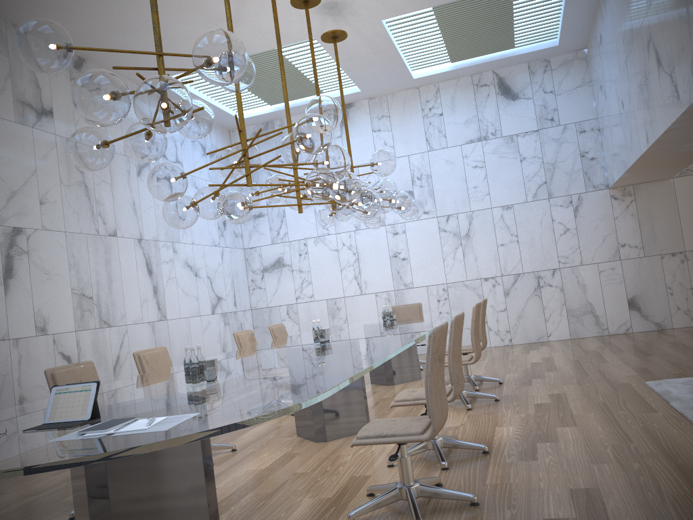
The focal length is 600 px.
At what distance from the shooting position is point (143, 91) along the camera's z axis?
2.84 meters

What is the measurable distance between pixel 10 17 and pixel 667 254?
1021cm

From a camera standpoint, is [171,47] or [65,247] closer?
[65,247]

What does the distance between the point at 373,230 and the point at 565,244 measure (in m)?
3.49

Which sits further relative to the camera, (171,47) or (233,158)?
(171,47)

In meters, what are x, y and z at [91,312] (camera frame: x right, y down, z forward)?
(-3.30, 0.68, 7.76)

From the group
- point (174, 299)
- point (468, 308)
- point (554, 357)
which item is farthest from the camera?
point (468, 308)

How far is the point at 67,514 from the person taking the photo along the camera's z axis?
13.4 ft

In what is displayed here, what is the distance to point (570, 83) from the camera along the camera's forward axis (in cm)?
1060

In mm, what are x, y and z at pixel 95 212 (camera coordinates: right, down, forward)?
(-3396, -644, 8106)

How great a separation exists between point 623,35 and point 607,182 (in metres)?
3.39

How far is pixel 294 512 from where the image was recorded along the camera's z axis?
11.6 ft

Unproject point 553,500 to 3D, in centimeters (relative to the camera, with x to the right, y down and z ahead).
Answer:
(110, 128, 319)

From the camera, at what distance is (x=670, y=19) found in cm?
552

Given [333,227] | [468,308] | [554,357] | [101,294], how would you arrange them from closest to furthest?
[101,294], [554,357], [468,308], [333,227]

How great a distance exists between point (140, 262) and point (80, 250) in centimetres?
124

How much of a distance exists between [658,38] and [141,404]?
591 centimetres

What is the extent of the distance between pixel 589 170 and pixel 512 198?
1362mm

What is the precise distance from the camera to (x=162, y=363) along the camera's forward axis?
541 cm

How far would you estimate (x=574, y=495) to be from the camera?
3.21 meters

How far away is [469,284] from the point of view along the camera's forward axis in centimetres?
1100

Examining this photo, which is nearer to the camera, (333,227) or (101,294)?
(101,294)

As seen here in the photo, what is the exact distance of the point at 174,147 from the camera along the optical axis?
10294 mm
